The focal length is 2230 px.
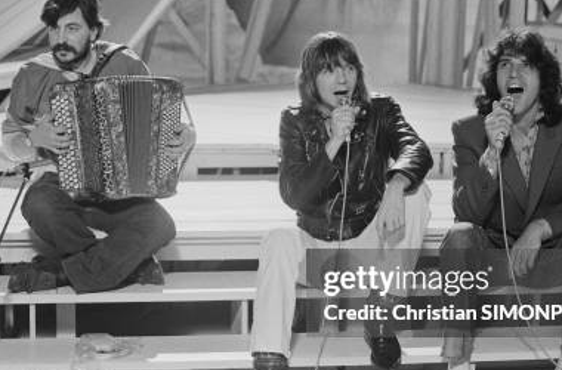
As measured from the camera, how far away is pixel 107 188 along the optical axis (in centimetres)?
589

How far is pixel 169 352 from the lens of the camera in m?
5.79

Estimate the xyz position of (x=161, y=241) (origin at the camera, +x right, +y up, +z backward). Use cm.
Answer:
(-32, -16, -607)

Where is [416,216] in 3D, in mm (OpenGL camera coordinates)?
(335, -79, -5537)

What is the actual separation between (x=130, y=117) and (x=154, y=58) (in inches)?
566

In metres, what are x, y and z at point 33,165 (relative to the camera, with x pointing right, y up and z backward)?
(-0.67, 0.05, -6.02)

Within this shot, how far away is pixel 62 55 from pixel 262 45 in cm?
1393

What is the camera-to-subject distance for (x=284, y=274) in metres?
5.34

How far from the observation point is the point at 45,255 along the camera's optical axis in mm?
6250

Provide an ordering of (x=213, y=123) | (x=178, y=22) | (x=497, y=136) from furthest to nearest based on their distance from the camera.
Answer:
(x=178, y=22) > (x=213, y=123) > (x=497, y=136)

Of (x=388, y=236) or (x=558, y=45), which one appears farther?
(x=558, y=45)

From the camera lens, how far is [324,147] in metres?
5.47

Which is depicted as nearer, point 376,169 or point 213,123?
point 376,169

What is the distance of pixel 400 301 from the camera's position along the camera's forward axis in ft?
18.3

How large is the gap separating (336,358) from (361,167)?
0.50 metres

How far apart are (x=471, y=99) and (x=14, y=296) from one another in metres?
6.25

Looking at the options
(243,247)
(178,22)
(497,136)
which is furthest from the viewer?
(178,22)

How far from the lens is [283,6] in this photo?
19.9m

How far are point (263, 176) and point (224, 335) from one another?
2455mm

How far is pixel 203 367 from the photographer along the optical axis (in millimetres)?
5667

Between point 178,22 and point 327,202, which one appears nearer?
point 327,202

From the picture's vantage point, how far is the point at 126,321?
7.08 m

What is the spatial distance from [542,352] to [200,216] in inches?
59.0
